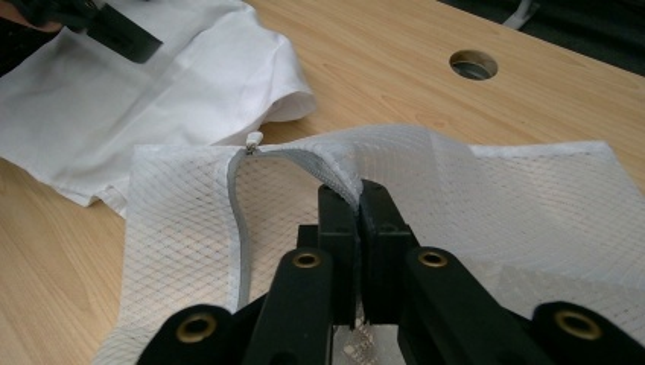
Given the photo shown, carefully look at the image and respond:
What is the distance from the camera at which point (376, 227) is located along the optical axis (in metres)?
0.079

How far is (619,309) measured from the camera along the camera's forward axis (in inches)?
7.84

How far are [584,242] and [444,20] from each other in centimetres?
29.1

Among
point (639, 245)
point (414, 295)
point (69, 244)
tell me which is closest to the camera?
point (414, 295)

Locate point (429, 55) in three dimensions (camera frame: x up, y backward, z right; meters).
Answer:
(0.138, -0.359, 0.117)

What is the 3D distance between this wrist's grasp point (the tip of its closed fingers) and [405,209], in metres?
0.112

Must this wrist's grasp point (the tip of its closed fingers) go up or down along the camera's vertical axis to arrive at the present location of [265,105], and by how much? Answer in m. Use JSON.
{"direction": "up", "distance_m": 0.065}

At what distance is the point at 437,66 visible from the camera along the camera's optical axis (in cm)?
34.9

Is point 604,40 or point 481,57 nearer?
point 481,57

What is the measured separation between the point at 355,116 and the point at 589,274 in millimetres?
213

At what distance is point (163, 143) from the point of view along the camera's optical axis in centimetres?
26.4

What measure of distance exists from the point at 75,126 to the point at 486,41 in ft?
1.363

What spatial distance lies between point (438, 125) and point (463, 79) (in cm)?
7.1

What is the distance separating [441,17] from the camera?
0.397m

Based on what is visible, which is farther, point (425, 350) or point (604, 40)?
point (604, 40)

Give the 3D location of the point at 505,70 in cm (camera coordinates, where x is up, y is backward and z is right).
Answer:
(11.7, -34.3, 19.2)

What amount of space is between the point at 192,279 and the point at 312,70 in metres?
0.245

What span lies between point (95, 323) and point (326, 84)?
0.277 meters

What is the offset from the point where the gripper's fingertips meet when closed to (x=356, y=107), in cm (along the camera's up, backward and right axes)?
(7.9, -20.8, 2.5)

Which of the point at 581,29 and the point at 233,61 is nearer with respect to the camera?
the point at 233,61

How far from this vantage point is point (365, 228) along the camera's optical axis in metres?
0.084

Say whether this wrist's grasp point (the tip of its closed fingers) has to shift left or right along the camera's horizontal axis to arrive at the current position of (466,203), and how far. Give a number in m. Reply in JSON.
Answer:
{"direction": "right", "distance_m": 0.094}

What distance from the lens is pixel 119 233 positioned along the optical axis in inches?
10.03

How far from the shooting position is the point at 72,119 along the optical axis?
0.891 ft

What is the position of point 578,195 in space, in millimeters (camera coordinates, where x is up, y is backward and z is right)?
(-10, -239, 187)

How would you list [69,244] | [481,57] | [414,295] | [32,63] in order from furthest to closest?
1. [481,57]
2. [32,63]
3. [69,244]
4. [414,295]

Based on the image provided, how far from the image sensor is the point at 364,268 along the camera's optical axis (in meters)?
0.083
